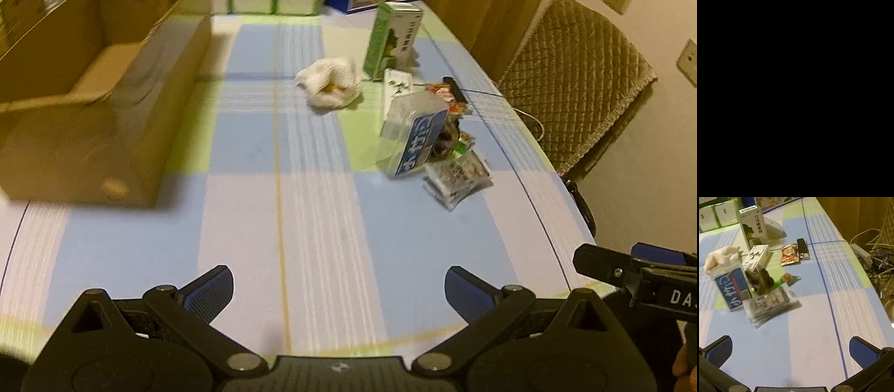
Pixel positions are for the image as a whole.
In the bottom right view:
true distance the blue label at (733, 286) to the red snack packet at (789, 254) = 17 cm.
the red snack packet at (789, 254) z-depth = 41 cm.
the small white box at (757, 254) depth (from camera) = 41 cm.
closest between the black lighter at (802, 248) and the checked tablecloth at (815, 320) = The checked tablecloth.
